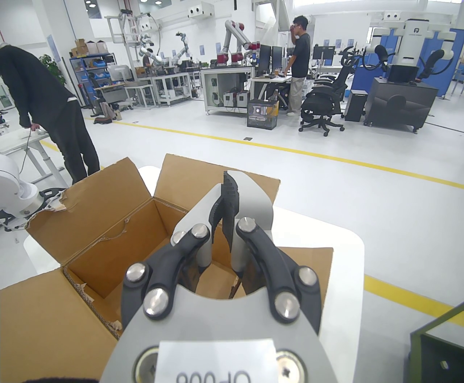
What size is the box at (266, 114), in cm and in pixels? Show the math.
Real size ≈ 50.2 cm
Edges: (248, 113), (277, 115)
Size in the image = √((277 − 248)² + (115 − 113)²) = 29 px
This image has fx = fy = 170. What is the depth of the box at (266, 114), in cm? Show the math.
Distance from the camera = focal length × real size / size in the image = 170 × 50.2 / 29 = 294.3 cm
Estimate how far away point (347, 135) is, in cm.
260.7
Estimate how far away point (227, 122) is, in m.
3.38
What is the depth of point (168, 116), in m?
3.93
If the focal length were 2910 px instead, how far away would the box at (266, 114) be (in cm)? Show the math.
Distance from the camera = focal length × real size / size in the image = 2910 × 50.2 / 29 = 5037.3 cm
